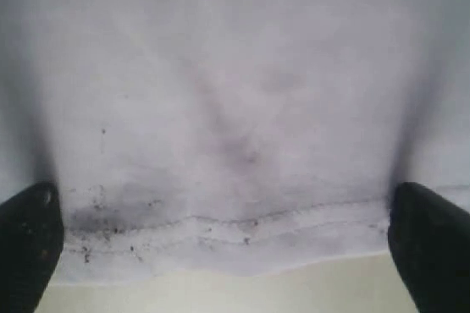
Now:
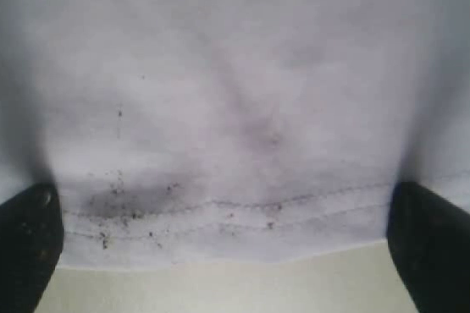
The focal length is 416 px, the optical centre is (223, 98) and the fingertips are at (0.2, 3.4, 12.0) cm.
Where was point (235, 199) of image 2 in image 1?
[214, 214]
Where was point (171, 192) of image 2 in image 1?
[152, 208]
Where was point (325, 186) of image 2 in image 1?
[299, 202]
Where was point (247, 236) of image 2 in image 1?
[225, 250]
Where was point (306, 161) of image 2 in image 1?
[283, 179]
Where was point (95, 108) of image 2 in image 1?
[79, 125]
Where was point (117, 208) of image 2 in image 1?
[99, 223]
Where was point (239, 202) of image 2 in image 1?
[217, 217]
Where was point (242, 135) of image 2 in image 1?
[221, 154]
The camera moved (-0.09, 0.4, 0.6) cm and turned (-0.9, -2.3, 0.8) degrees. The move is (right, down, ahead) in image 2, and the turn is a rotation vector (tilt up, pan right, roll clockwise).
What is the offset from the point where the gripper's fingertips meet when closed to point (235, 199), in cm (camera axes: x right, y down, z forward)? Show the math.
Same point in image 1: (214, 214)
Lens distortion: small
Corrected for the turn = (214, 214) rotated by (0.9, 2.3, -0.8) degrees = (232, 207)
Disparity in y = 207 - 199 = 8 px, too small to triangulate
Depth by eye ~ 12.2 cm
Right of the camera = (x - centre x) * depth / focal length = (235 - 223) * 12.2 / 416 = 0.4 cm
Down from the camera = (y - centre y) * depth / focal length = (199 - 98) * 12.2 / 416 = 3.0 cm
Offset = (right, down, depth) - fingertips = (0.4, 3.0, 12.2) - (0.2, 3.4, 12.0) = (0.2, -0.4, 0.2) cm
Between the fingers? yes
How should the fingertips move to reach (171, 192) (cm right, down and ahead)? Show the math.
Same point in image 1: (152, 208)
Lens distortion: small
Corrected for the turn = (152, 208) rotated by (0.9, 2.3, -0.8) degrees = (171, 201)
Disparity in y = 201 - 192 = 9 px, too small to triangulate
Depth by eye ~ 12.1 cm
Right of the camera = (x - centre x) * depth / focal length = (171 - 223) * 12.1 / 416 = -1.5 cm
Down from the camera = (y - centre y) * depth / focal length = (192 - 98) * 12.1 / 416 = 2.7 cm
Offset = (right, down, depth) - fingertips = (-1.5, 2.7, 12.1) - (0.2, 3.4, 12.0) = (-1.7, -0.7, 0.1) cm
Between the fingers? yes
